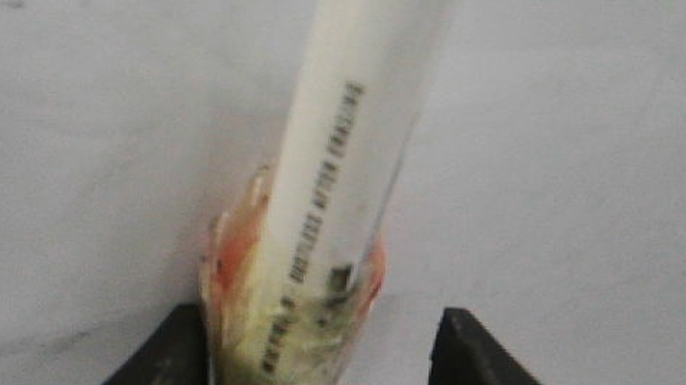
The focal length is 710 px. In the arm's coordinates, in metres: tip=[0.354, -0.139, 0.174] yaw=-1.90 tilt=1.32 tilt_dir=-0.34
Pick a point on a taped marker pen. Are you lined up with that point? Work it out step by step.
Taped marker pen: at (292, 269)
Spot straight below the gripper: (322, 356)
Error right in the image ≈ -0.006 m
Error up in the image ≈ -0.010 m (measured in the arm's xy plane; from this camera angle, the point appears above the landing spot)
Image right, in the arm's axes = (cos(yaw), sin(yaw)) = (cos(-1.90), sin(-1.90)) = (-0.323, -0.946)
Image up, in the arm's axes = (-sin(yaw), cos(yaw)) = (0.946, -0.323)
Move = error right × image right + error up × image up = -0.006 × (-0.323, -0.946) + (-0.010) × (0.946, -0.323) = (-0.008, 0.009) m
Goal = tip + move = (0.354, -0.139) + (-0.008, 0.009) = (0.346, -0.130) m
Length of the move = √((-0.008)² + 0.009²) = 0.012 m
Lined up (within 0.02 m)? 0.012 < 0.02, so yes
